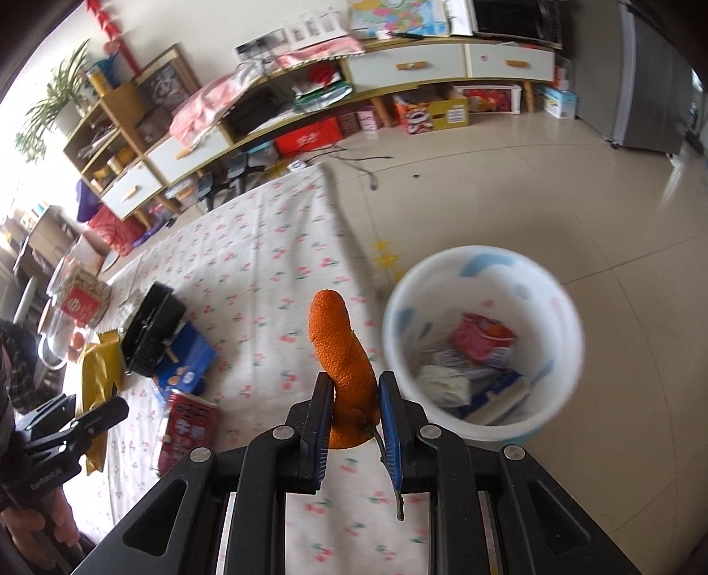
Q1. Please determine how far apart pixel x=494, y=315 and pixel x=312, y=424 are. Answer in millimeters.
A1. 319 mm

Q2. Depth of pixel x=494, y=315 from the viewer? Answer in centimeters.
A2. 33.0 cm

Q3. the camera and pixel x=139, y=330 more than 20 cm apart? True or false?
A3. true

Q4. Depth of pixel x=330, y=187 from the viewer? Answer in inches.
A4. 15.1 in

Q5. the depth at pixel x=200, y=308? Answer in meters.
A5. 0.308 m

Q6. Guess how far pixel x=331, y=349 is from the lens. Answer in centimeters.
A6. 11.1 cm

